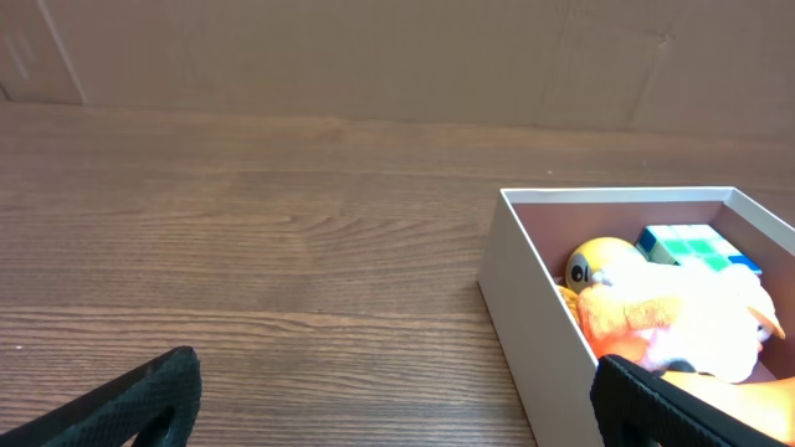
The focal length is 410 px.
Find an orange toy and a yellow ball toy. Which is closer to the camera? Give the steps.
Orange toy: pixel (758, 402), depth: about 20.5 cm
Yellow ball toy: pixel (605, 250), depth: about 29.7 cm
Comparison: 20.5 < 29.7
Closer to the camera: orange toy
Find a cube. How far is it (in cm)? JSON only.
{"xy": [691, 246], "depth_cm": 30.4}
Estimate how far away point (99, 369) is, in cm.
25.8
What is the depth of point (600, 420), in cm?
9.2
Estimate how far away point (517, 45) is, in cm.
54.3
